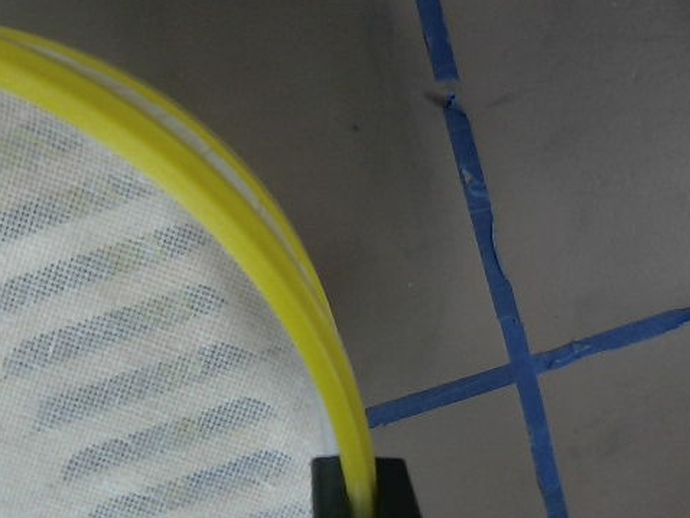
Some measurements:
<question>Would you say the surface at (x=13, y=295) sits under 10cm away from the camera? Write 1 for yes and 0 for no.</question>
<answer>0</answer>
<question>What's the distance from my viewpoint to the surface at (x=387, y=494) in cm? Just the number.</question>
<answer>14.0</answer>
<question>Nearer to camera: the surface at (x=530, y=195), or the surface at (x=266, y=419)?</question>
<answer>surface at (x=266, y=419)</answer>
<question>What's the camera depth reading for the surface at (x=550, y=157) in cm? Just the number.</question>
<answer>29.4</answer>
<question>Say the depth of the surface at (x=397, y=67). Use cm. Just the number.</question>
<answer>28.2</answer>
<question>distance from the surface at (x=550, y=157) to the surface at (x=266, y=419) in cm? Just the number.</question>
<answer>18.7</answer>
<question>Next, the distance between the surface at (x=530, y=195) and the surface at (x=387, y=494). Use cm. Just the number.</question>
<answer>18.8</answer>
